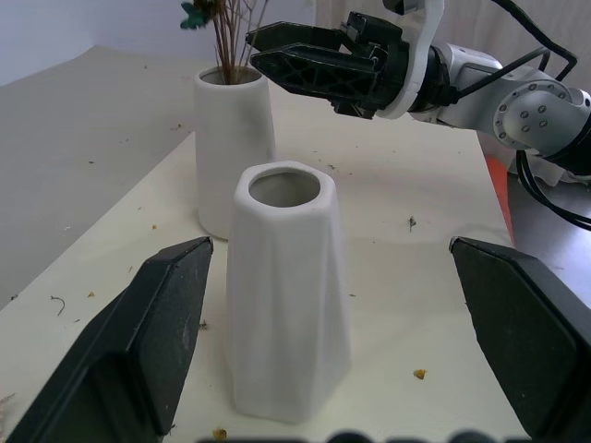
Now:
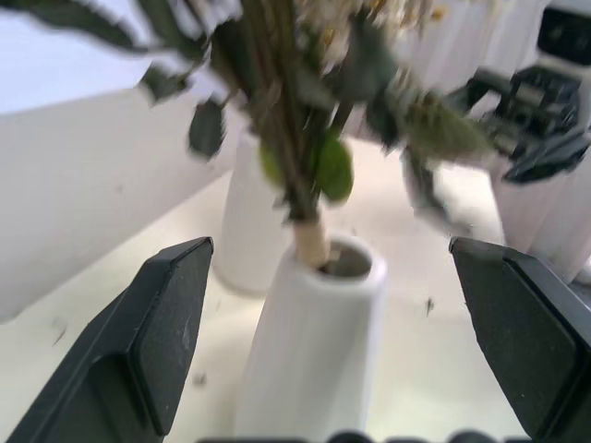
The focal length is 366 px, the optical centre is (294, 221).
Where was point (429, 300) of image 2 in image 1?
[411, 218]
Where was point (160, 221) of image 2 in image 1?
[138, 187]
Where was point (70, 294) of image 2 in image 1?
[63, 269]
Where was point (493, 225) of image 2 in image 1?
[469, 141]
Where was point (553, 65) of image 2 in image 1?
out of view
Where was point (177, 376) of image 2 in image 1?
on the gripper
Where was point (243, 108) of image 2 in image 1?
moved
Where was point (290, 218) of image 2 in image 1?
moved
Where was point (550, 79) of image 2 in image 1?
out of view
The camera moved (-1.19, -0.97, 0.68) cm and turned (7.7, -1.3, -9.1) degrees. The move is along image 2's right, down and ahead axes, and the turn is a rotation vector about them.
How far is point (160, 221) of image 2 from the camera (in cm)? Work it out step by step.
In image 1: (138, 187)
Lens distortion: small
With the camera's turn undone = (138, 187) rotated by (-7.7, 1.3, 9.1) degrees = (152, 213)
Shift in x = 152 - 160 = -8 px, too small to triangulate
Depth by eye ~ 39.7 cm
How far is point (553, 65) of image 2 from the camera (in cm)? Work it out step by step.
In image 1: out of view, so can't triangulate
Depth by eye ~ 24.8 cm
